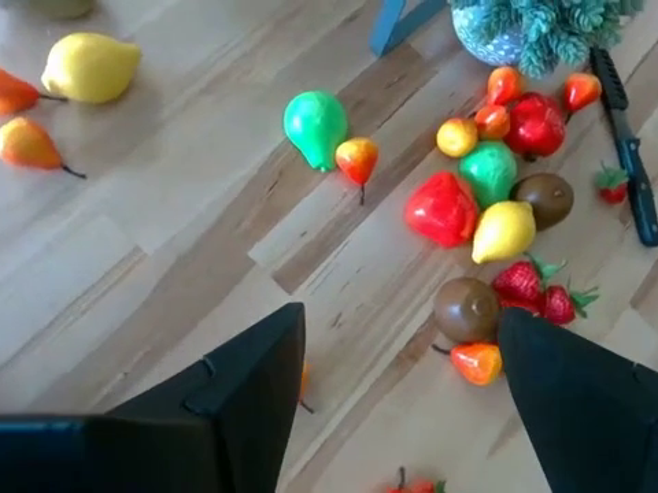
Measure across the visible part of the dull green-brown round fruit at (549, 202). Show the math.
Real size ≈ 4.5 cm
Opposite edges: (527, 177), (563, 218)
Size in the image = √((563 − 527)² + (218 − 177)²) = 55 px
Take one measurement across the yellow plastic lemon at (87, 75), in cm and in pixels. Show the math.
Real size ≈ 4.7 cm
Opposite edges: (80, 100), (100, 35)
Size in the image = √((100 − 80)² + (100 − 35)²) = 68 px
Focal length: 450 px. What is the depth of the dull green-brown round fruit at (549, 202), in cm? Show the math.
Distance = focal length × real size / size in the image = 450 × 4.5 / 55 = 36.8 cm
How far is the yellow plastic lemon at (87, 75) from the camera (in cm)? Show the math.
Distance = focal length × real size / size in the image = 450 × 4.7 / 68 = 31.1 cm
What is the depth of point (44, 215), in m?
0.294
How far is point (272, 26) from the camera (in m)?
0.359
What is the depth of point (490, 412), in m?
0.348
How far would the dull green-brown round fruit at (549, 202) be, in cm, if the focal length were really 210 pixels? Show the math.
Distance = focal length × real size / size in the image = 210 × 4.5 / 55 = 17.2 cm
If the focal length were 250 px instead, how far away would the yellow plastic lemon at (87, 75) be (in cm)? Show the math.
Distance = focal length × real size / size in the image = 250 × 4.7 / 68 = 17.3 cm
